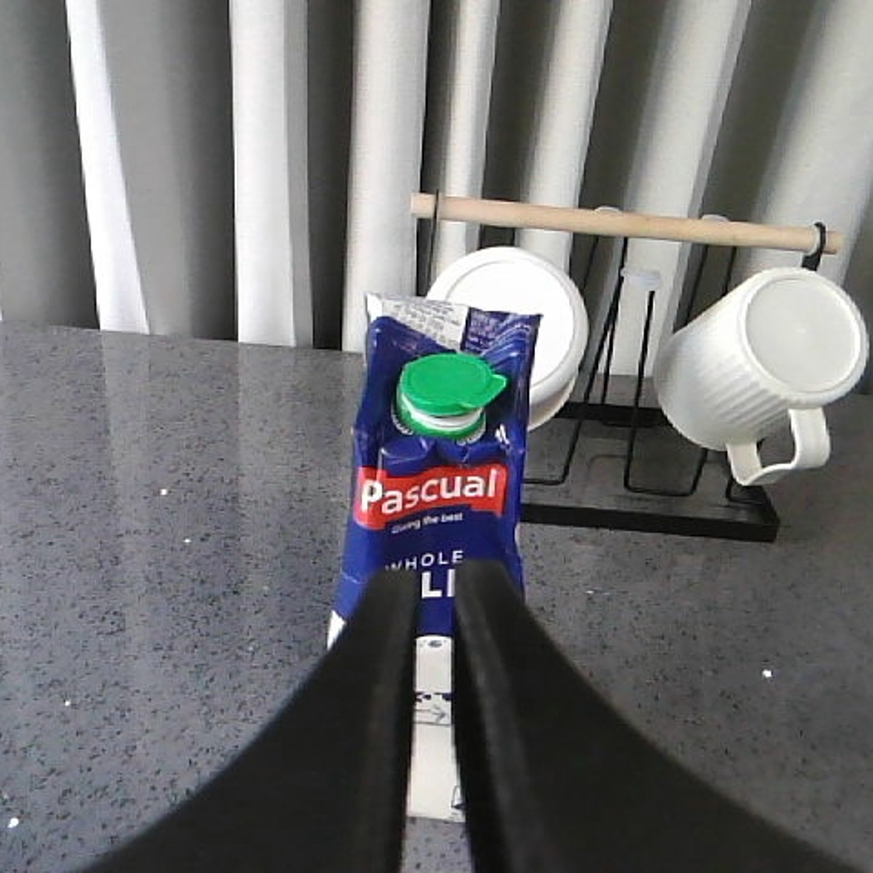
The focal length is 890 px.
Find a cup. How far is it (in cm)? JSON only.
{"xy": [777, 350], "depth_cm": 45.8}
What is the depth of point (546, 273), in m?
0.460
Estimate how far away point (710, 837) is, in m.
0.061
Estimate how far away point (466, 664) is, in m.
0.092
